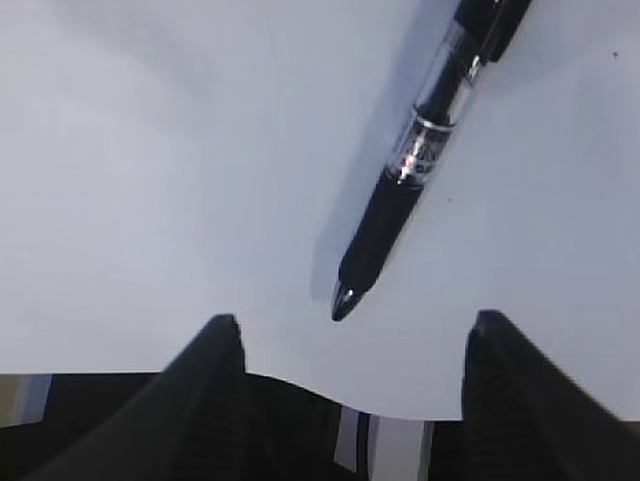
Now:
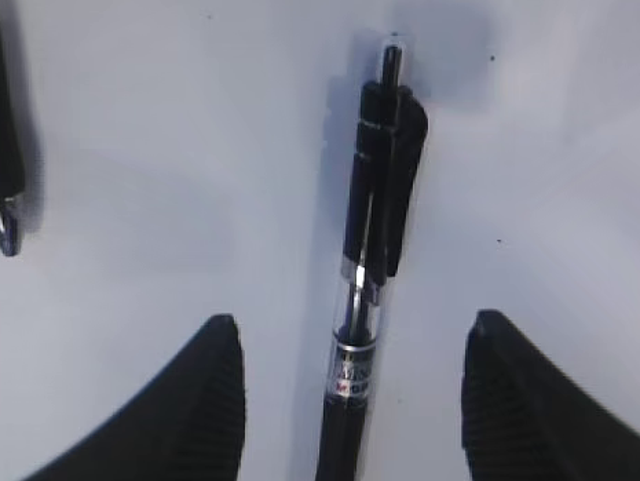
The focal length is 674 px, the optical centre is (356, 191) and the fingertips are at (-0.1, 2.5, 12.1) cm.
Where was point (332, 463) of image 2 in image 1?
[369, 239]
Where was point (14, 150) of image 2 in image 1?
out of view
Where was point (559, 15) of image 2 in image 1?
out of view
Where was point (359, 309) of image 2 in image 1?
[451, 86]
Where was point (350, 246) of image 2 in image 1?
[465, 10]
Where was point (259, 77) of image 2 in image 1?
out of view
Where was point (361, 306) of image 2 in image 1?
[453, 83]
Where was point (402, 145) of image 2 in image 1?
out of view
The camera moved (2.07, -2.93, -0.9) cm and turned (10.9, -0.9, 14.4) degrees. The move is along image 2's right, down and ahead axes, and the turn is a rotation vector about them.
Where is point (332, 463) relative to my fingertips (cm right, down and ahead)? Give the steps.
Same point in image 1: (369, 239)
Lens distortion: small
Without the rotation = (369, 239) rotated by (-10.9, 0.9, -14.4) degrees = (408, 364)
Shift in y = 364 − 463 = -99 px
Pixels from centre = 364 − 191 = 173 px
Depth = (focal length × move down − pixels from centre × move ahead) / shift = (674 × (-2.93) − 173 × (-0.9)) / (-99) = (-1974.82 − (-155.7)) / (-99) = -1819.12 / (-99) = 18.4 cm
Right of the camera = (x − centre x) × depth / focal length = (332 − 356) × 18.4 / 674 = -0.7 cm
Down from the camera = (y − centre y) × depth / focal length = (463 − 191) × 18.4 / 674 = 7.4 cm
From the fingertips = (right, down, depth) − fingertips = (-0.7, 7.4, 18.4) − (-0.1, 2.5, 12.1) = (-0.6, 4.9, 6.3) cm
Between the fingers? no
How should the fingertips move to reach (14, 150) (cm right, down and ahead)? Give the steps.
Same point in image 1: out of view, so can't triangulate
Depth ≈ 15.1 cm
Right of the camera = (x − centre x) × depth / focal length = (14 − 356) × 15.1 / 674 = -7.7 cm
Down from the camera = (y − centre y) × depth / focal length = (150 − 191) × 15.1 / 674 = -0.9 cm
From the fingertips = (right, down, depth) − fingertips = (-7.7, -0.9, 15.1) − (-0.1, 2.5, 12.1) = (-7.6, -3.4, 3.0) cm
Between the fingers? no
